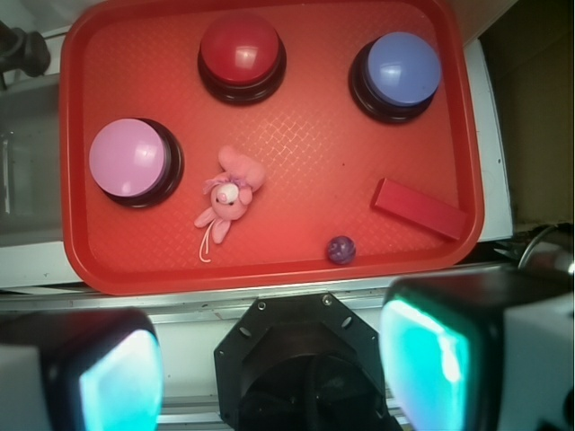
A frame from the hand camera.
- How far back from the lens is the pink-domed button seen at (x=133, y=160)?
- 26 centimetres
- Guess how far the small purple ball seen at (x=340, y=250) is from the lens.
- 27 centimetres
- Could you tell me how far apart the blue-domed button seen at (x=397, y=73) and the flat red block seen at (x=418, y=207) really are?
- 13 centimetres
